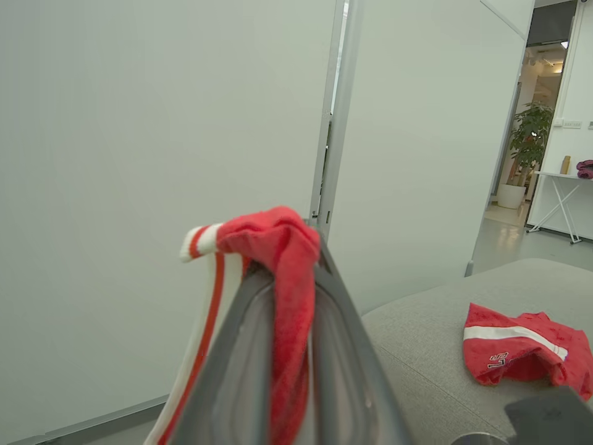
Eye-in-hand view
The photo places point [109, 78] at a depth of 17.8 in.
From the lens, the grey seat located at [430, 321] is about 24.0 in away.
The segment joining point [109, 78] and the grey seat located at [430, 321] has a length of 28.5 in.
